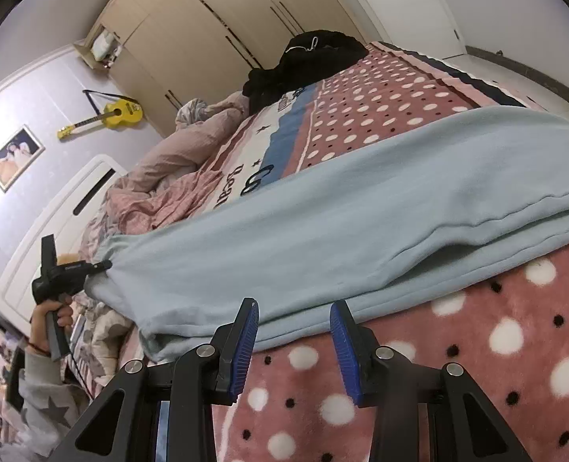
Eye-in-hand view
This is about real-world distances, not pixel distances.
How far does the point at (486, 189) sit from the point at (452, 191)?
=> approx. 0.025 m
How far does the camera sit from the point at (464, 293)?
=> approx. 0.100 m
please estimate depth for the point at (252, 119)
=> approx. 0.940 m
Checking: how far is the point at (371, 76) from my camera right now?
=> approx. 0.462 m
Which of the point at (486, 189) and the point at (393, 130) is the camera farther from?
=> the point at (393, 130)
